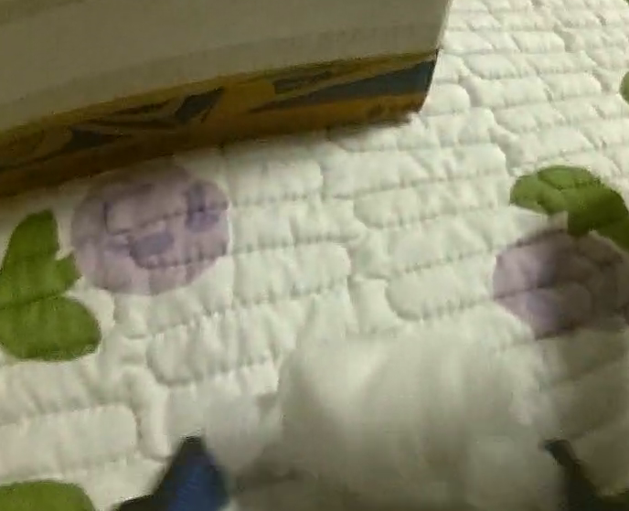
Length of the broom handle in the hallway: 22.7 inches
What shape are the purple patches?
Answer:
They are roughly round.
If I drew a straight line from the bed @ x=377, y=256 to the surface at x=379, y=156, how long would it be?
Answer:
About 0.038 metres
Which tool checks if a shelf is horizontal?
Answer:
A spirit level
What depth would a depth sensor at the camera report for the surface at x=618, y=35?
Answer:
About 0.226 metres
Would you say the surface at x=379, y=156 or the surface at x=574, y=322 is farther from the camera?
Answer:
The surface at x=379, y=156
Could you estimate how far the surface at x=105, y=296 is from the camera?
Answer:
About 0.137 metres
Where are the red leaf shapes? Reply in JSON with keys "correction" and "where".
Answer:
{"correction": "the leaf shapes are green, not red", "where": "on the quilted fabric"}
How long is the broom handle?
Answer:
22.7 inches
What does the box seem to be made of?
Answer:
It seems to be made of cardboard.
